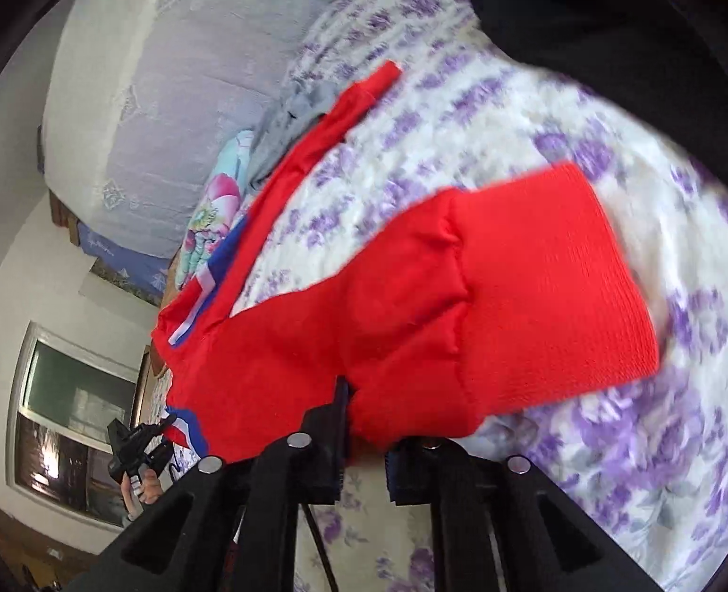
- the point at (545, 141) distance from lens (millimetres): 98
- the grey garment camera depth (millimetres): 442
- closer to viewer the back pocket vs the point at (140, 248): Back pocket not visible
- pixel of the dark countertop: Can't see any dark countertop
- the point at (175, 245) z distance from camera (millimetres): 1205
